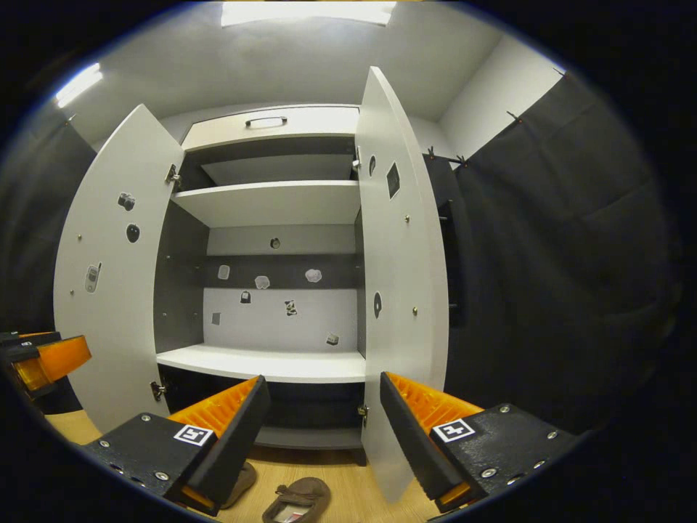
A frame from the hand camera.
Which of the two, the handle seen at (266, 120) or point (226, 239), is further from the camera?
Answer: Point (226, 239).
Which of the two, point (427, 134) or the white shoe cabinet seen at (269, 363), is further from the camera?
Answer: Point (427, 134).
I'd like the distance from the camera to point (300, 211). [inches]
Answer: 26.6 in.
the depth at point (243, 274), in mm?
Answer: 713 mm.
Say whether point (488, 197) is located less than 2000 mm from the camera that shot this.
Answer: Yes.
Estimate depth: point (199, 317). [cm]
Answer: 62.3 cm.
